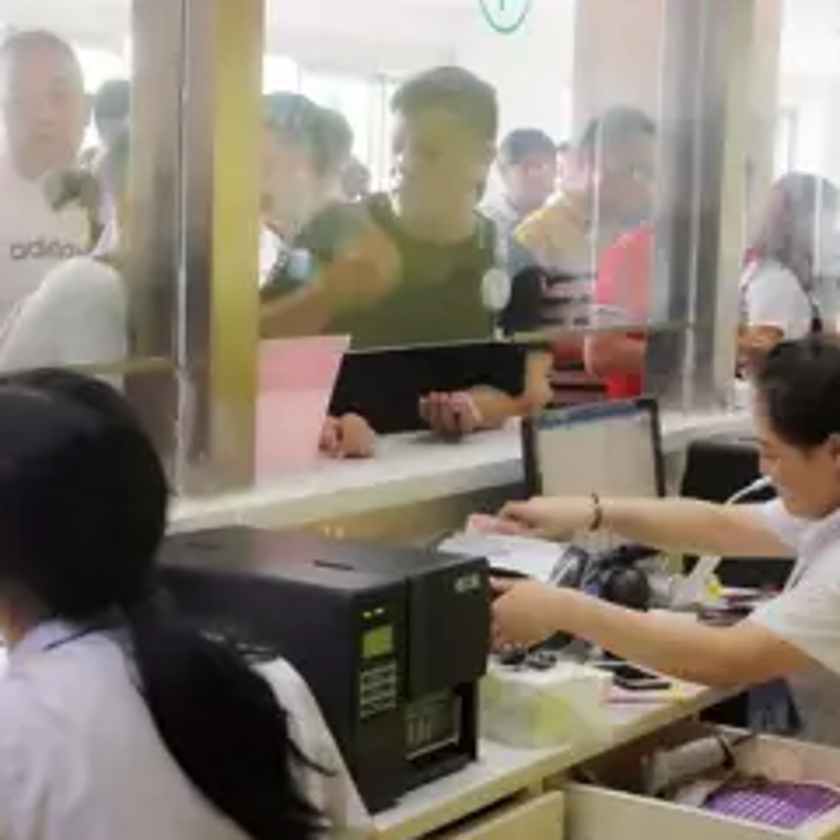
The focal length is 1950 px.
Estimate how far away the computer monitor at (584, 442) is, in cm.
321.5
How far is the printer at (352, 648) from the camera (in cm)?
203.1
